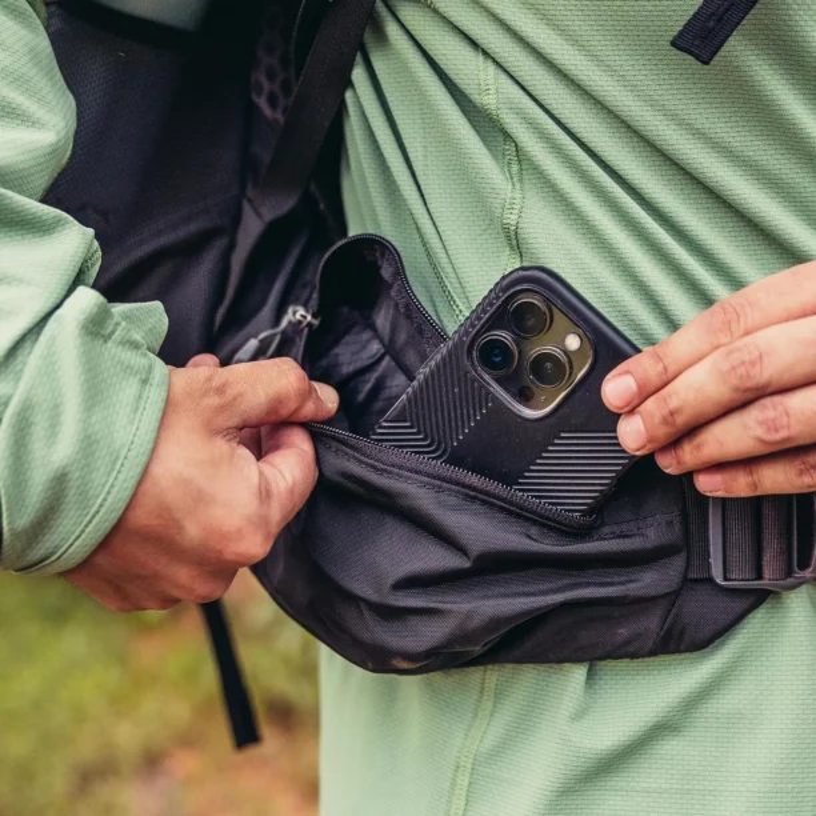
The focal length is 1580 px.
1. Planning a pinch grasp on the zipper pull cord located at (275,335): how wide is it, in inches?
That'd be about 0.3 inches.
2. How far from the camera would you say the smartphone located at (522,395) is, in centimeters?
About 66.7 centimeters.
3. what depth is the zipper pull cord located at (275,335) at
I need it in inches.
About 29.1 inches from the camera.
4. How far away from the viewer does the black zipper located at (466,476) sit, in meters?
Roughly 0.666 meters.
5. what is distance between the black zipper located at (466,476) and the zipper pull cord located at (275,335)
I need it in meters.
That's roughly 0.129 meters.
